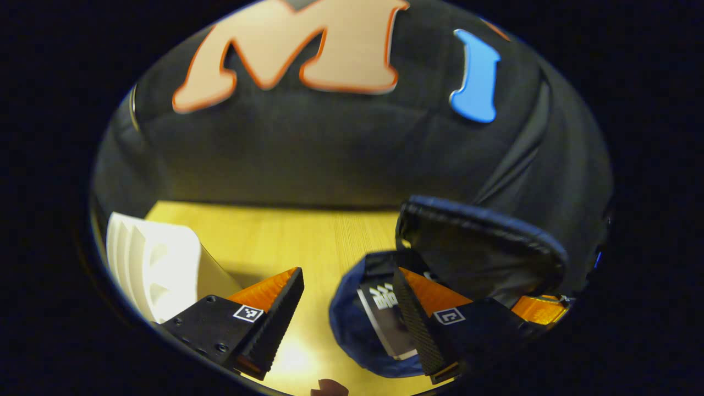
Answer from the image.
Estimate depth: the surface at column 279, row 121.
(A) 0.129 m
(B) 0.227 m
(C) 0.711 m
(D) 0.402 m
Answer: (B) 0.227 m
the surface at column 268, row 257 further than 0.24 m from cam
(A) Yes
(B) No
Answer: (A) Yes
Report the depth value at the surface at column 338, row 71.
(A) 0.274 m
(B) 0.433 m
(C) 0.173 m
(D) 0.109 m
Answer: (C) 0.173 m
